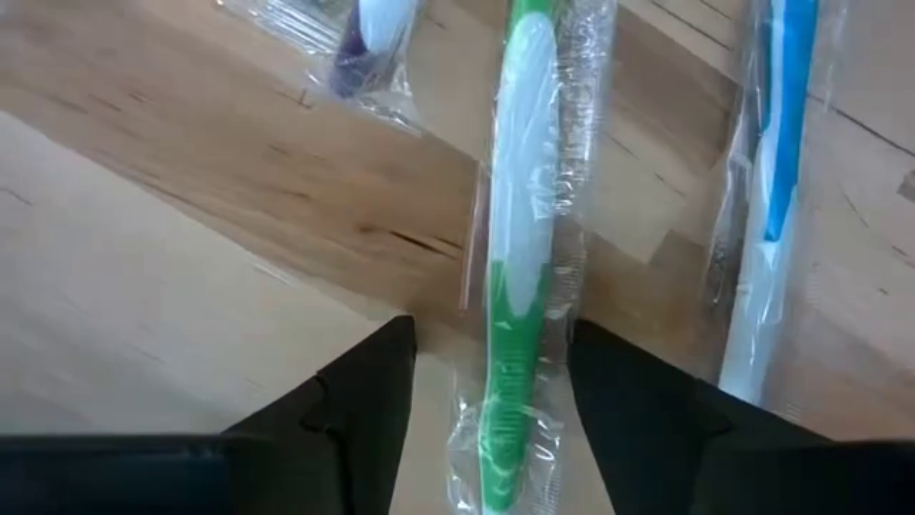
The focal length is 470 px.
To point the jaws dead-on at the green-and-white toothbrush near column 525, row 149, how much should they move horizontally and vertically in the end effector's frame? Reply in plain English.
0.1 inches right and 1.8 inches up to line up with the green-and-white toothbrush.
